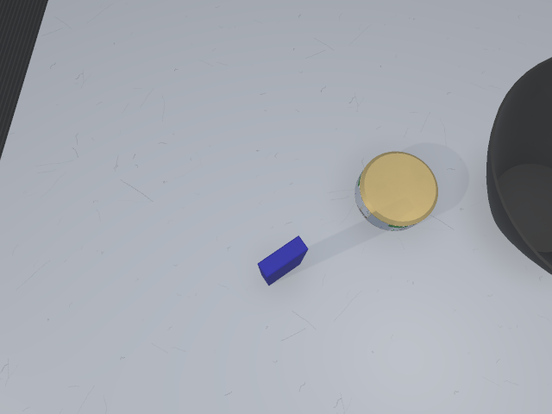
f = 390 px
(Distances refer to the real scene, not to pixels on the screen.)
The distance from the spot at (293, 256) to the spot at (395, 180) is 166mm.
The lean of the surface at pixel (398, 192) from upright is 90 degrees.
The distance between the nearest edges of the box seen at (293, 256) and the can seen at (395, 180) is 90mm.
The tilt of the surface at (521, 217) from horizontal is 0 degrees.
